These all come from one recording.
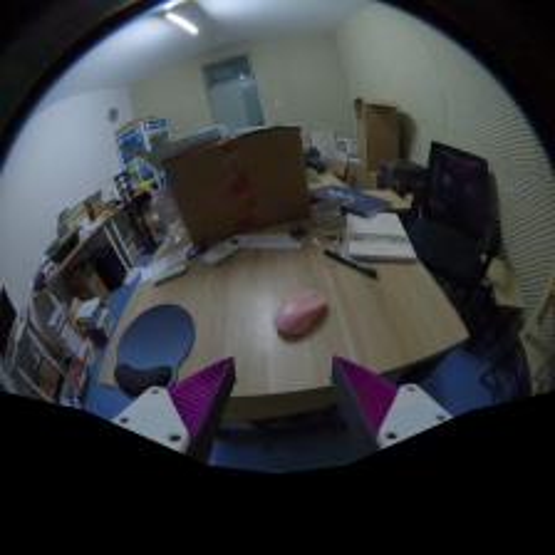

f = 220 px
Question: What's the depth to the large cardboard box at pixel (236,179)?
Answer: 0.581 metres

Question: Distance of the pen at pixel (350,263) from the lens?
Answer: 0.480 metres

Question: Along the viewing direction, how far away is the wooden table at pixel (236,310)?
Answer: 0.440 metres

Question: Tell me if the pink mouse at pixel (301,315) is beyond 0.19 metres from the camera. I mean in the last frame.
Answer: yes

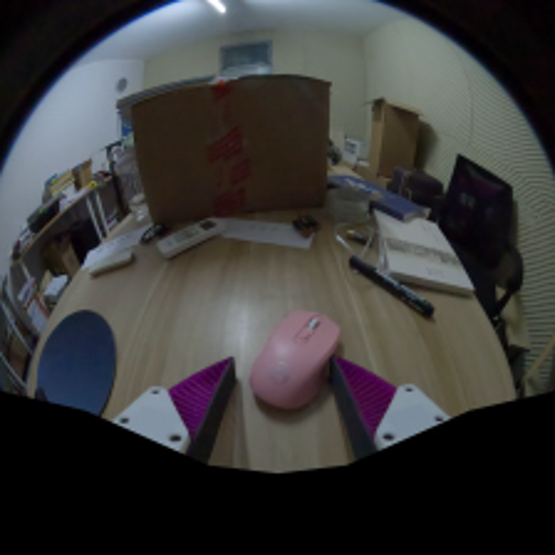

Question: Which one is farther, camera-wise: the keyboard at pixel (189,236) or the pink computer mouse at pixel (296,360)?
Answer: the keyboard

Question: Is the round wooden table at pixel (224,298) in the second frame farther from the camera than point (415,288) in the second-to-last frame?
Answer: no

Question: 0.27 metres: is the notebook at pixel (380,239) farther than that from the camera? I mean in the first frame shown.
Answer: yes

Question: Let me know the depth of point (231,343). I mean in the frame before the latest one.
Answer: 0.379 metres

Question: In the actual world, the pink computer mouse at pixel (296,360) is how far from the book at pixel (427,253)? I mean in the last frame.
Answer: 0.317 metres

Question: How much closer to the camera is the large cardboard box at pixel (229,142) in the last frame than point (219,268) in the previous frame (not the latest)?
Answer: 0.214 metres

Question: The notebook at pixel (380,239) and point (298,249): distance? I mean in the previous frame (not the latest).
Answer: 0.223 metres

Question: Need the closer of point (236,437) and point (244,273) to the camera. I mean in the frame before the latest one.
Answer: point (244,273)

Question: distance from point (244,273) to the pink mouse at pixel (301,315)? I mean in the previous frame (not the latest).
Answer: 0.218 metres

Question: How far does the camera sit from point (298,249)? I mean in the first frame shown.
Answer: 0.574 metres

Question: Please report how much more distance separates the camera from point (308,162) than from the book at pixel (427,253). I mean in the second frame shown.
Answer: 0.094 metres

